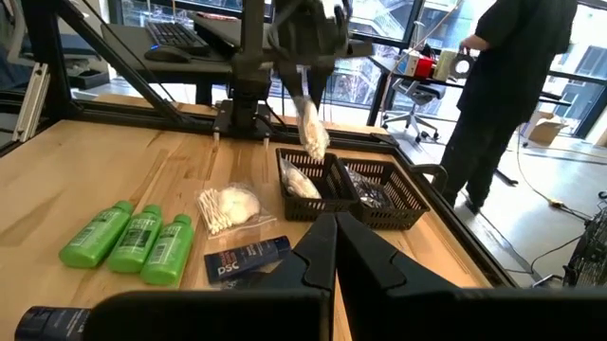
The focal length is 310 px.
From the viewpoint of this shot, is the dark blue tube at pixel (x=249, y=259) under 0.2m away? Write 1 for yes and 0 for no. 0
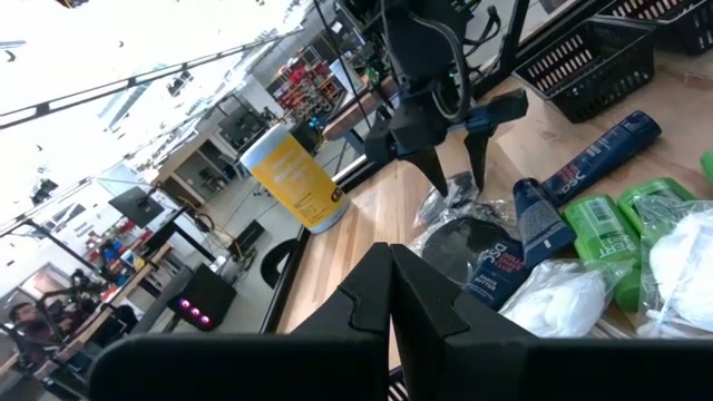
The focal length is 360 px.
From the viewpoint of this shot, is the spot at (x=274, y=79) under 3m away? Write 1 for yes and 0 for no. 0
